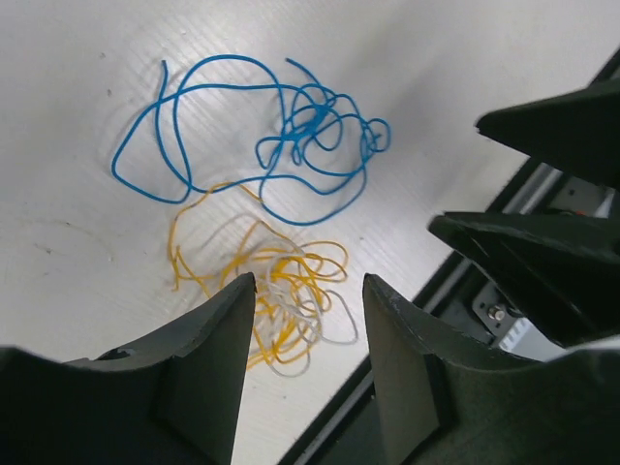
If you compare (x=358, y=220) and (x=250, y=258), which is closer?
(x=250, y=258)

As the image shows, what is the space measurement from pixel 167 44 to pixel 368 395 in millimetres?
305

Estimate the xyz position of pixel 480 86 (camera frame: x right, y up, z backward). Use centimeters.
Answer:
(13.2, 11.6, -28.2)

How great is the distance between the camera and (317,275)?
0.270 meters

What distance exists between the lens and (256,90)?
215mm

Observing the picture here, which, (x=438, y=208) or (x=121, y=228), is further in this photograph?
(x=438, y=208)

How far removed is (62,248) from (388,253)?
0.214 meters

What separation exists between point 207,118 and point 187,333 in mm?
152

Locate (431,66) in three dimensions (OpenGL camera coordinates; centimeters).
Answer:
(8.6, 12.0, -25.9)

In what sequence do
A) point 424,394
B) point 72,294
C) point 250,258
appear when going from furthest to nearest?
1. point 250,258
2. point 72,294
3. point 424,394

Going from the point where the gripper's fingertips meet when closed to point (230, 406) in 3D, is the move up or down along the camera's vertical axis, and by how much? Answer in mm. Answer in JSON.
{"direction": "down", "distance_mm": 30}

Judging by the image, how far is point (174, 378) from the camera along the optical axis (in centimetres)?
6.5

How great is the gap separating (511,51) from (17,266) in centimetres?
35.4

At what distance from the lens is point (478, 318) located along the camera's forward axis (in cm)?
35.9

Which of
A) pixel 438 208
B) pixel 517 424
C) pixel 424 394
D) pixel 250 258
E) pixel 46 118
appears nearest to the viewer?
pixel 517 424

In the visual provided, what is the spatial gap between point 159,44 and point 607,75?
1.281ft

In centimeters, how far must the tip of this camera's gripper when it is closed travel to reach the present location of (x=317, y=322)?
14.1

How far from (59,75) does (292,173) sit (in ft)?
0.420

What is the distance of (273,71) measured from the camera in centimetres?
21.6

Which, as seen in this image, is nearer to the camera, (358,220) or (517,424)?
(517,424)

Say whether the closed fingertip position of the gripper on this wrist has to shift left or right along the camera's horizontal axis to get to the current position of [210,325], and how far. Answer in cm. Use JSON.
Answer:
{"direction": "left", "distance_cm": 2.2}

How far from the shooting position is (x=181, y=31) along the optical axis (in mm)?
190

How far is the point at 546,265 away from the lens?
0.153 meters

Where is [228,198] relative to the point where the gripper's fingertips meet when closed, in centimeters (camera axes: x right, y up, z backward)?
(-4.6, 4.2, -7.7)

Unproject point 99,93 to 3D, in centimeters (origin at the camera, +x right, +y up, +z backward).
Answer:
(-10.1, 7.1, -18.3)

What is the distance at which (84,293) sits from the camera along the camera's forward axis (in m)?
0.208

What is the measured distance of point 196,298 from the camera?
237mm
